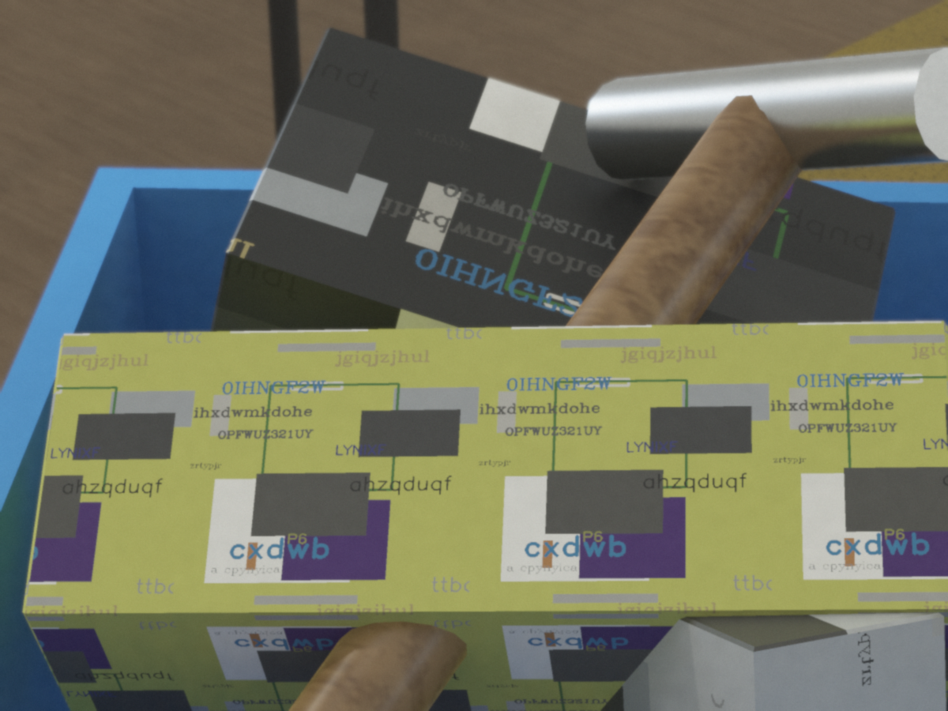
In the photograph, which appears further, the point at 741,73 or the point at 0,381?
the point at 0,381

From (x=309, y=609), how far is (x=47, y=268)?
82.95 inches

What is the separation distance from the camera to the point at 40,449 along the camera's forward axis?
741 mm

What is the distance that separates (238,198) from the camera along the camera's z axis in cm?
85.1

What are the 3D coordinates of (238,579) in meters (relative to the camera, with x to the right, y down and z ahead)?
(-0.052, 0.049, 0.635)

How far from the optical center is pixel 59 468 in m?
0.654

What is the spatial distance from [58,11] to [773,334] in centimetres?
266.1

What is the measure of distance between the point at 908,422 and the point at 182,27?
2611 millimetres

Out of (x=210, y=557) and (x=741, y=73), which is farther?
(x=741, y=73)

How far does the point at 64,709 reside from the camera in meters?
0.775

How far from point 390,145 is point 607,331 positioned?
0.388 ft

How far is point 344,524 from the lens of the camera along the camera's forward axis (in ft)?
2.098

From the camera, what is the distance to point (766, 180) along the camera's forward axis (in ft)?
2.297

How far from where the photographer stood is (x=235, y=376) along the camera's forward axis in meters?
0.663

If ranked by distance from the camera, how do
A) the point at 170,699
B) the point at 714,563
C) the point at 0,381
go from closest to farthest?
the point at 714,563 < the point at 170,699 < the point at 0,381

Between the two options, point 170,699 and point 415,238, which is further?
point 415,238

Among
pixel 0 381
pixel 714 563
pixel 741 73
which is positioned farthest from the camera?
pixel 0 381

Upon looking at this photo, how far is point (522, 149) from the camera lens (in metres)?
0.764

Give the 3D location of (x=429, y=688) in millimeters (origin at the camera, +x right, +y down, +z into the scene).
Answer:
(-10, 73, 631)

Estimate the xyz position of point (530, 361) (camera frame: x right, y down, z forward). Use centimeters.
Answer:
(1.3, 0.1, 65.8)

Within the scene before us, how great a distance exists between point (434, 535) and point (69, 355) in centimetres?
10.0

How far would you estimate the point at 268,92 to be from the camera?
9.960 ft

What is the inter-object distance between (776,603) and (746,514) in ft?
0.074
